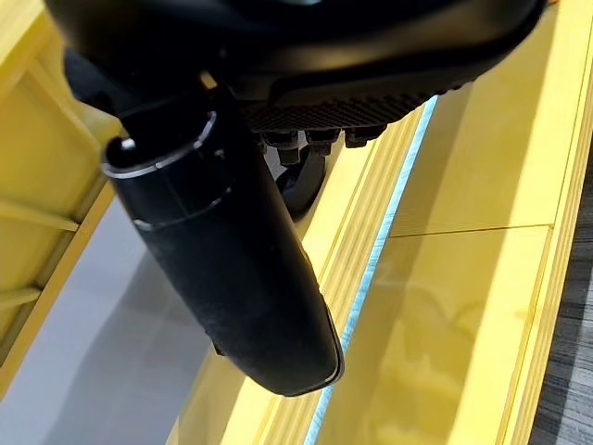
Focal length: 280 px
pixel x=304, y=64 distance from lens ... 5.0 centimeters.
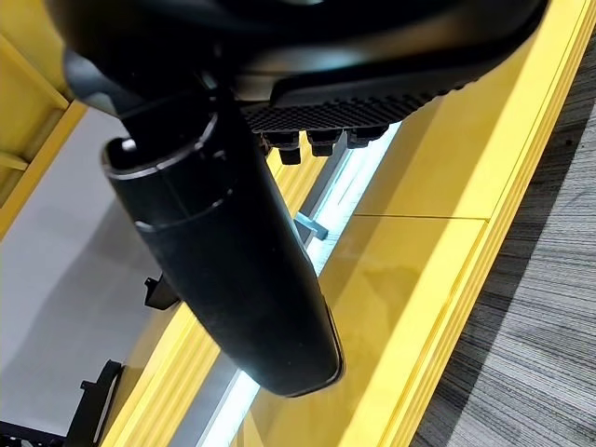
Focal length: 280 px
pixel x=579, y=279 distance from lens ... 53.9 centimeters.
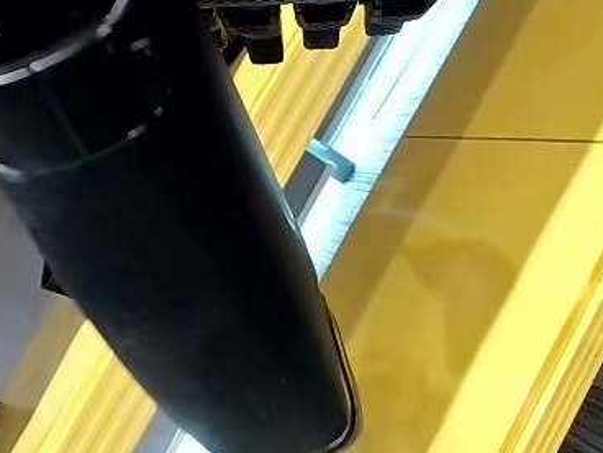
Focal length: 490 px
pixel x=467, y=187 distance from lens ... 61.7 centimeters.
